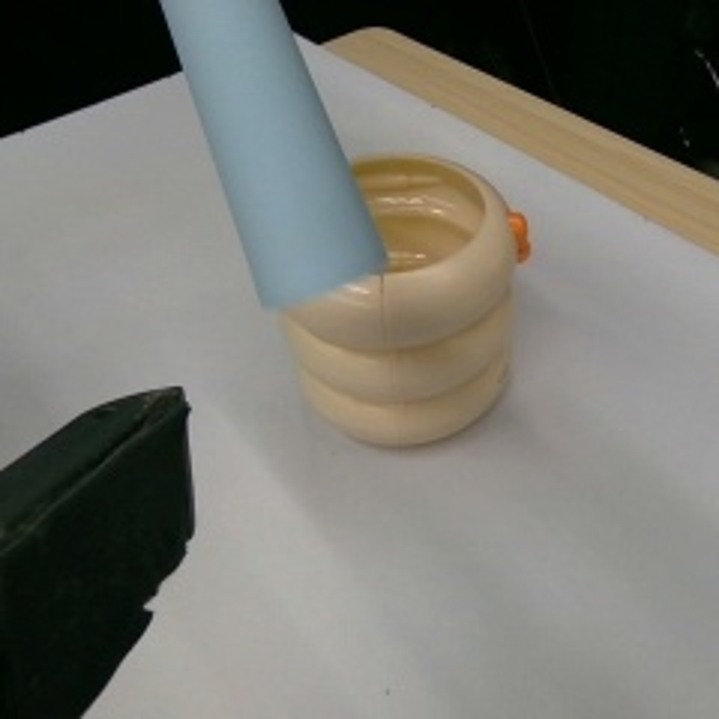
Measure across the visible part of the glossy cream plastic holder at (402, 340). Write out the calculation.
Actual span ≈ 12.4 cm
Edges: (352, 436), (475, 176)
Apparent span = √((475 - 352)² + (436 - 176)²) = 288 px
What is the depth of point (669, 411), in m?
0.311
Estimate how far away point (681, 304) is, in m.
0.357
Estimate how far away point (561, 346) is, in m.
0.340
